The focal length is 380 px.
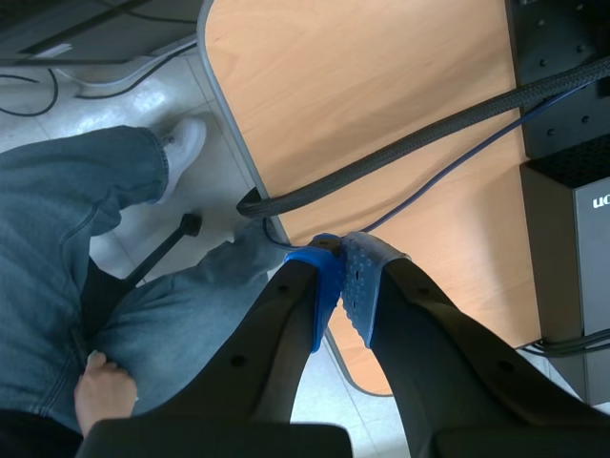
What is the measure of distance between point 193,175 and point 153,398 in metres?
0.644

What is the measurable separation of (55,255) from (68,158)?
0.631 feet

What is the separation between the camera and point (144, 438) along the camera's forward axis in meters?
0.045

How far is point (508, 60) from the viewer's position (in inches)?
12.35

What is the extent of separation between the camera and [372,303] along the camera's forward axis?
111 mm

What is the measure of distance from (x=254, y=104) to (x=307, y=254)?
0.808 feet

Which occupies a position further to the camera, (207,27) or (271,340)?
(207,27)

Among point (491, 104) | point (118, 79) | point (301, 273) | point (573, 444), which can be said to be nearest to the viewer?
point (573, 444)

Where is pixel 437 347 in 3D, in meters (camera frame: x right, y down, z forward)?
(0.027, 0.023, 0.078)

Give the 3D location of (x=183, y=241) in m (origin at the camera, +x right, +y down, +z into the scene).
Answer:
(-0.395, 0.016, 1.185)

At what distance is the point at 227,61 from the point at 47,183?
0.527 m

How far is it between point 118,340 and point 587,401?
2.270 feet

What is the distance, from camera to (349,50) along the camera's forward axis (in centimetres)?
30.7

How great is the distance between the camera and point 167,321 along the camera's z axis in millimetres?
671

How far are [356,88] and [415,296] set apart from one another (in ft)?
0.882

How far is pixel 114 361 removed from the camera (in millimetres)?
653

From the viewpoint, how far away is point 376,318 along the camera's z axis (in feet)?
0.363

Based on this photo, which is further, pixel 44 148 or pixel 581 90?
pixel 44 148

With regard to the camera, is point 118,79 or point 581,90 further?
point 118,79

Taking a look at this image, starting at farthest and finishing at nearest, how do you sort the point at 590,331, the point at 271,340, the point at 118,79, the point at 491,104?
the point at 118,79 → the point at 590,331 → the point at 491,104 → the point at 271,340

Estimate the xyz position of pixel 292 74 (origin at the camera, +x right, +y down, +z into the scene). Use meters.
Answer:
(-0.014, -0.136, 0.314)

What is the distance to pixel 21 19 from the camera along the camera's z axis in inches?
17.53

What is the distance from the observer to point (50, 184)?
659 mm
